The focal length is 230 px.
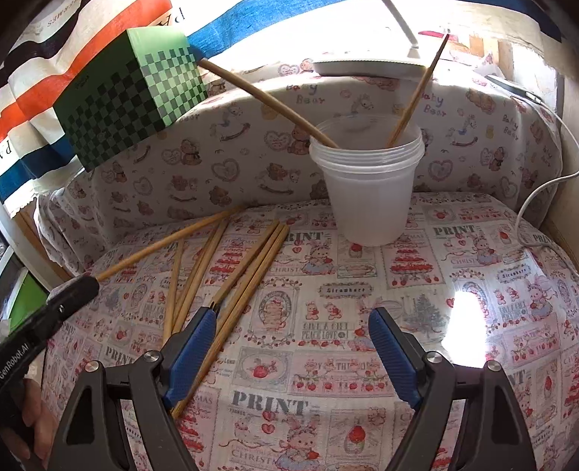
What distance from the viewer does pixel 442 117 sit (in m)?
0.18

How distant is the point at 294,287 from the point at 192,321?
112 millimetres

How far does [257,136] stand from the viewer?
0.23m

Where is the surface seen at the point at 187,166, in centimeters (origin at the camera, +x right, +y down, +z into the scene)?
(-12.6, -8.7, 25.7)

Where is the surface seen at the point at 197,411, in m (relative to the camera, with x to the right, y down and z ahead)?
(-0.070, 0.130, 0.125)

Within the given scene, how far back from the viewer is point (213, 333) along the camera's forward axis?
106mm

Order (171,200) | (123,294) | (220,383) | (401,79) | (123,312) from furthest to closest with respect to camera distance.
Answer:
(171,200)
(123,294)
(123,312)
(401,79)
(220,383)

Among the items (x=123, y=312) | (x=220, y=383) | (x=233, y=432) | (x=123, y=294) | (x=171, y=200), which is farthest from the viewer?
(x=171, y=200)

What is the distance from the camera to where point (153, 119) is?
190mm

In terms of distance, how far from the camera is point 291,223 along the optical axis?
0.26m

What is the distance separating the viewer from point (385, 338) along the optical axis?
0.09 m

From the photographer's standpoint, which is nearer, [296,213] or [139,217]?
[296,213]

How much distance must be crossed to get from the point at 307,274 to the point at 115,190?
319 millimetres

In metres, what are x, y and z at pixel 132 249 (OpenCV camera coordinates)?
(-0.251, 0.020, 0.306)

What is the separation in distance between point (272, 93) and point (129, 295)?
0.28 metres

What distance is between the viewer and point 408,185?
168 millimetres

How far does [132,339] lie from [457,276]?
1.067 ft

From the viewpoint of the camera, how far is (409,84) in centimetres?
16.8

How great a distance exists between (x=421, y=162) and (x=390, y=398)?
0.24 m

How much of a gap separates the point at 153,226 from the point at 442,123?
42.9 cm

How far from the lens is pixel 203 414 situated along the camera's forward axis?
0.12 m

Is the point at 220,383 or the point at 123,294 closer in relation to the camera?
the point at 220,383

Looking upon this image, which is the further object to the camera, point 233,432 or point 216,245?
point 216,245
